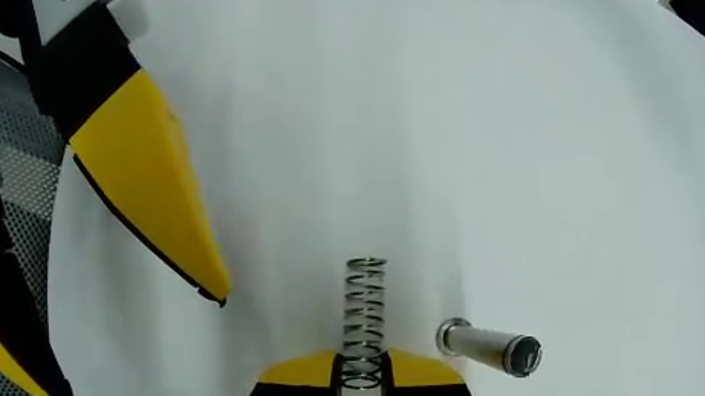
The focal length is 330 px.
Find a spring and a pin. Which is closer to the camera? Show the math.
Spring: pixel (364, 303), depth ≈ 12.5 cm
Pin: pixel (490, 346), depth ≈ 8.1 cm
Comparison: 8.1 < 12.5
Answer: pin
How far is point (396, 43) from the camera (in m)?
0.166
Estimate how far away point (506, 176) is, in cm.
14.6
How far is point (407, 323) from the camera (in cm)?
12.8
